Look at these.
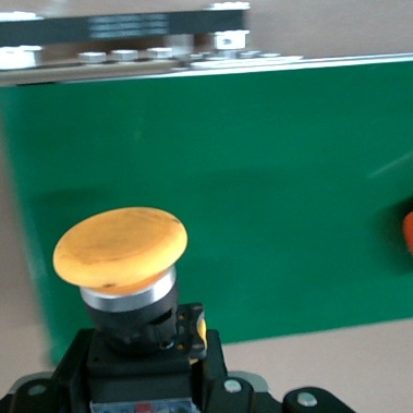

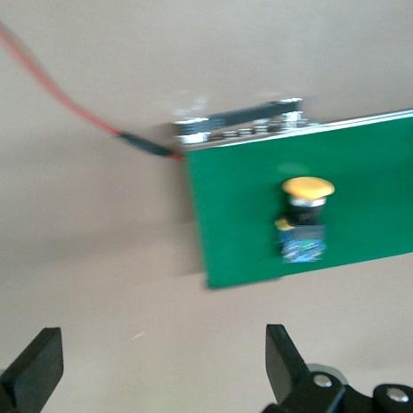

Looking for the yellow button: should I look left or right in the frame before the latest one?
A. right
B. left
B. left
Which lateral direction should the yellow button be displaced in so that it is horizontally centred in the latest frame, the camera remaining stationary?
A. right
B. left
B. left
